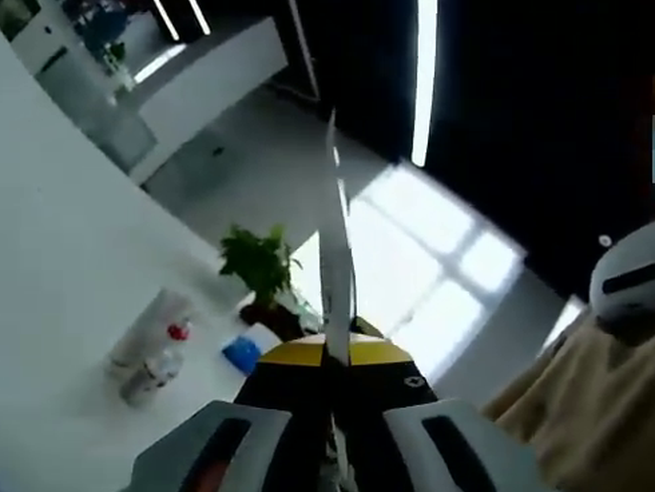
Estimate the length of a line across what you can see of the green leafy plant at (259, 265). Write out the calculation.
Real span ≈ 28.0 cm
Edges: (258, 305), (260, 237)
Span in pixels = sqrt((260 - 258)^2 + (305 - 237)^2) = 68 px
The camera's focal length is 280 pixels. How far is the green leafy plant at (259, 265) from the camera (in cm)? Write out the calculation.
Depth = focal length * real span / span in pixels = 280 * 28.0 / 68 = 115.3 cm
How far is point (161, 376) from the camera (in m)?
0.273
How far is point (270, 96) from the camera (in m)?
3.532
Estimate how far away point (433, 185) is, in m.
2.765
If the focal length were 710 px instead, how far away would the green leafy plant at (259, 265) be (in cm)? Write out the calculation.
Depth = focal length * real span / span in pixels = 710 * 28.0 / 68 = 292.4 cm
